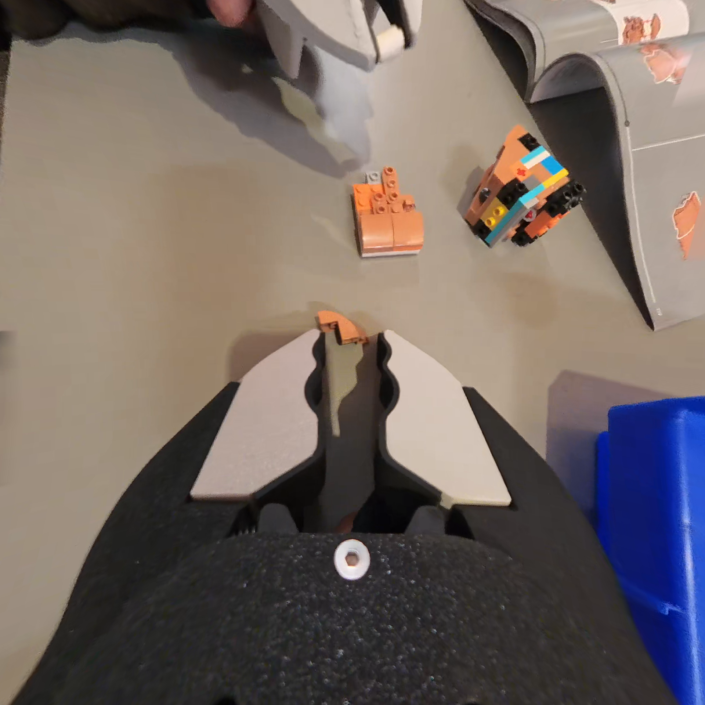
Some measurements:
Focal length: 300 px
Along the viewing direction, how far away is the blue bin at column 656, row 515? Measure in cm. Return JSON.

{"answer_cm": 9.8}

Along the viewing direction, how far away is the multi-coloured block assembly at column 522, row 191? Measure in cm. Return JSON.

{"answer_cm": 13.9}

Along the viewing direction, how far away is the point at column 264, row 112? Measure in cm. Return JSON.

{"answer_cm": 18.0}

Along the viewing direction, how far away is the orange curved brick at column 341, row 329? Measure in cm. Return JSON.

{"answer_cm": 14.0}

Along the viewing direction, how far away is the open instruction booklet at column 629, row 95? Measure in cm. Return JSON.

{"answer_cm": 15.4}

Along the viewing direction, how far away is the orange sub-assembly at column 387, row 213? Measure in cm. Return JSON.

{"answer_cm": 15.5}

